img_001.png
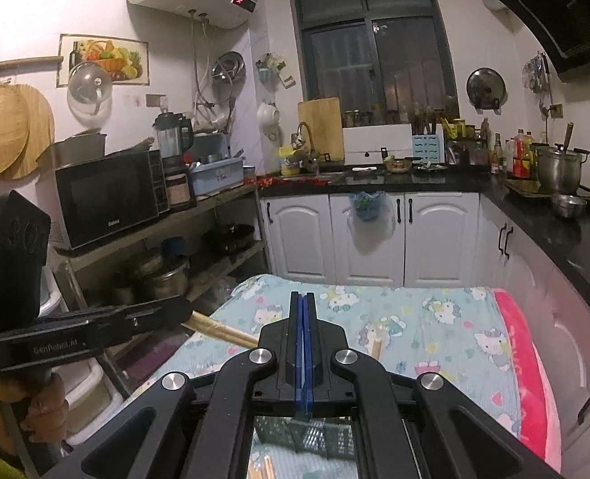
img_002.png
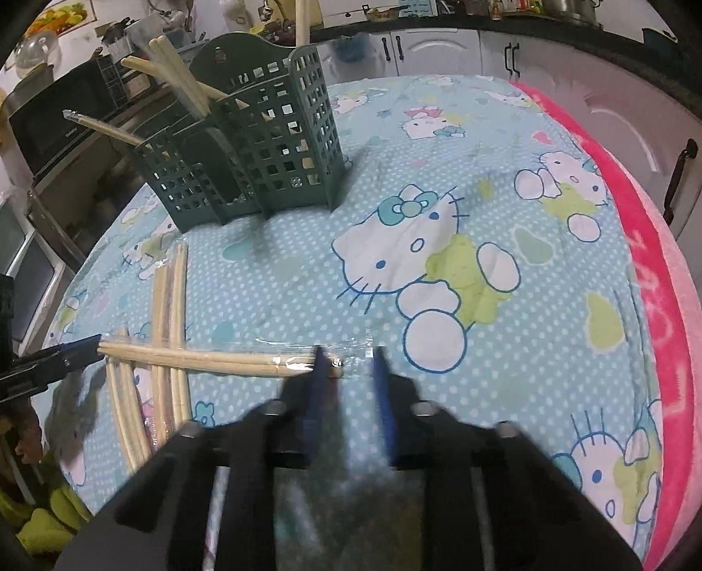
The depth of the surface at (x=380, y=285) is 150 millimetres.
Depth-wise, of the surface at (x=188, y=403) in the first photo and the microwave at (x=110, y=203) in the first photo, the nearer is the surface at (x=188, y=403) in the first photo.
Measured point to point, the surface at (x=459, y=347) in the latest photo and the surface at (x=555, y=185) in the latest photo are 166 millimetres apart.
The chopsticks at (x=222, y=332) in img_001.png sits 170 millimetres from the camera.
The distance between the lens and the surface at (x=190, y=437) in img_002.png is 63 millimetres.
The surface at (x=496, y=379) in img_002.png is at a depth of 105 millimetres.
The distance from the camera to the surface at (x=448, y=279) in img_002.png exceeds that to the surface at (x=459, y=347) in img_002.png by 24 millimetres.
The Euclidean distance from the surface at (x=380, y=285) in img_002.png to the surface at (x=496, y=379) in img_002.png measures 78 millimetres.
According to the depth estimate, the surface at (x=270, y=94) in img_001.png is 1884 millimetres from the camera.
